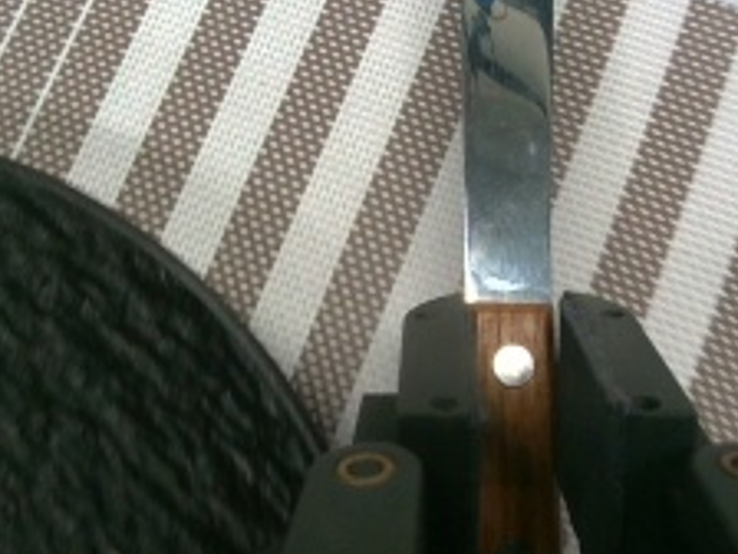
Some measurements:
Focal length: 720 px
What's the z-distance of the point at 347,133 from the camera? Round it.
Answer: 14 centimeters
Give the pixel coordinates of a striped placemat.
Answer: 294,117
